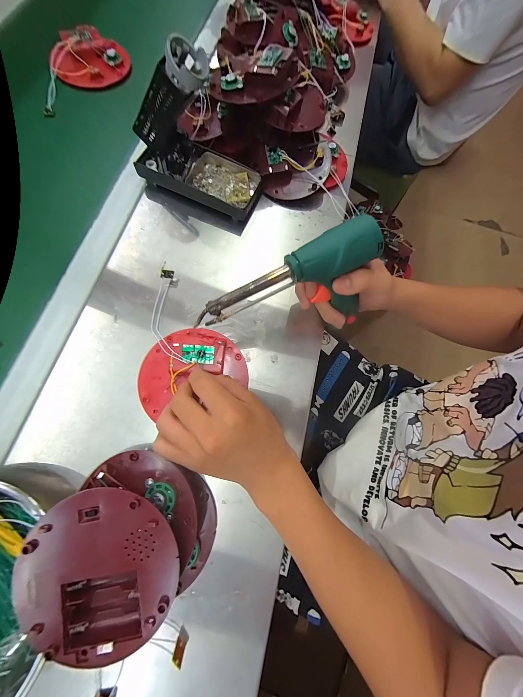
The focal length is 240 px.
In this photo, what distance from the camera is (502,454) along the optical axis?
212 millimetres

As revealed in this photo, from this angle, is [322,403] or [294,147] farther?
[322,403]

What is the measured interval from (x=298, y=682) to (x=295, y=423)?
72.3 cm

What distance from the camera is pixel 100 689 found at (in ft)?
0.684

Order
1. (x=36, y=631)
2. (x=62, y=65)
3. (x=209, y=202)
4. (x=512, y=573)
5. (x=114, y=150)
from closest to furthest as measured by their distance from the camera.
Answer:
1. (x=512, y=573)
2. (x=36, y=631)
3. (x=209, y=202)
4. (x=62, y=65)
5. (x=114, y=150)

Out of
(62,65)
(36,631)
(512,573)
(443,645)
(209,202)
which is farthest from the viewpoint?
(62,65)

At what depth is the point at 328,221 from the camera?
0.377m

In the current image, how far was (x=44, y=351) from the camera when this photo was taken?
0.915 ft

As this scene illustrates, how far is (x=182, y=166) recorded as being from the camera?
1.116ft

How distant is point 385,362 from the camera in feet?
1.631

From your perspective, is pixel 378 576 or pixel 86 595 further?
pixel 378 576

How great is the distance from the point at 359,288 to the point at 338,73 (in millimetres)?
488

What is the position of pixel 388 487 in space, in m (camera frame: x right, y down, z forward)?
(0.161, 0.177, 0.307)

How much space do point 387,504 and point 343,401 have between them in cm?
16.3

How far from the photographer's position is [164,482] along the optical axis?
0.731 ft

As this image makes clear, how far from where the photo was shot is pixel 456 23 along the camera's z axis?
484mm

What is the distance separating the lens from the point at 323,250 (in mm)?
217

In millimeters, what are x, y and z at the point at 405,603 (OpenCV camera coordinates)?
(133, 235, 222)

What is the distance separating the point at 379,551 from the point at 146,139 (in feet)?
1.962

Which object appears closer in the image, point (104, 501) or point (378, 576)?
point (104, 501)

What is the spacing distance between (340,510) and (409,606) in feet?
0.415

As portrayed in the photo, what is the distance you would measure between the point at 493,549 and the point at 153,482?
0.269 meters

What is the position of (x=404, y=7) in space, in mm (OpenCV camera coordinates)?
(316, -757, 536)
